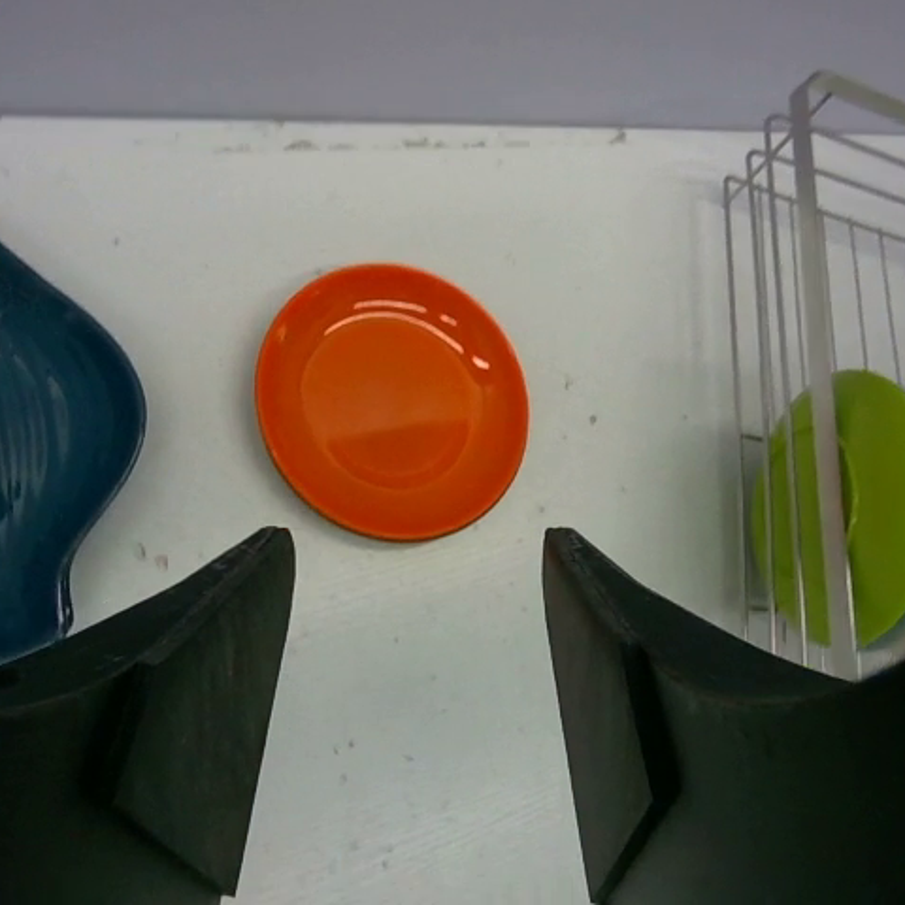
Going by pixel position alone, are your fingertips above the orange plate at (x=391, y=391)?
Nope

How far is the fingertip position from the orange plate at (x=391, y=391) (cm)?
26.0

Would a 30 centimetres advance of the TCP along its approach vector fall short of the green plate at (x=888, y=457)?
Nope

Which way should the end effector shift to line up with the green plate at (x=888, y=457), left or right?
right

